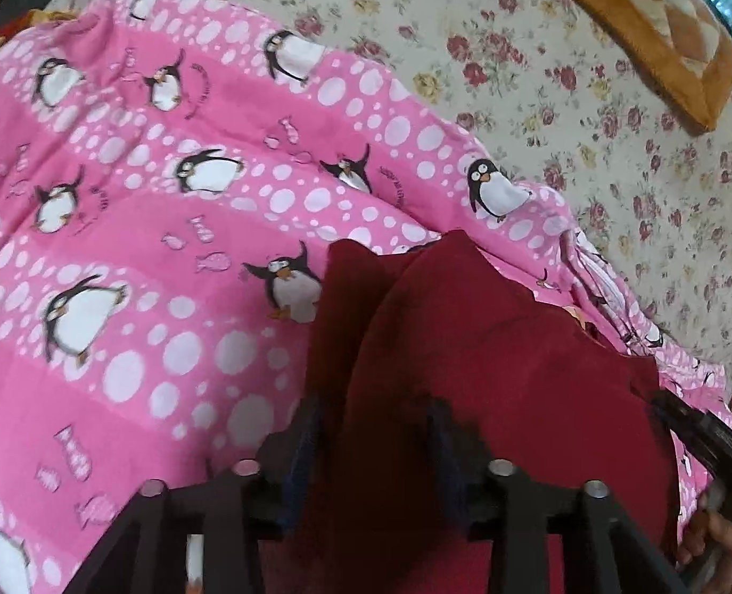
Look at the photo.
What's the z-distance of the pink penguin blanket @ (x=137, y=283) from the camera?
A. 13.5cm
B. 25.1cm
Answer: A
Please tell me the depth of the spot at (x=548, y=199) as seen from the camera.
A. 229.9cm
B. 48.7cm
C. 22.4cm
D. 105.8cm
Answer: C
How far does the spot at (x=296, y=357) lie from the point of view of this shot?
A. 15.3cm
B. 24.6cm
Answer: A
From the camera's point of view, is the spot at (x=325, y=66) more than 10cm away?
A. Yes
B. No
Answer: A
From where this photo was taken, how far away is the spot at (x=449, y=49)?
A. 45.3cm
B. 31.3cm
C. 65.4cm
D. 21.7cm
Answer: D
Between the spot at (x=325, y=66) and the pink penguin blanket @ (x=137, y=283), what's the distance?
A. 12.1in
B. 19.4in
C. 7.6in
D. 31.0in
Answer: C
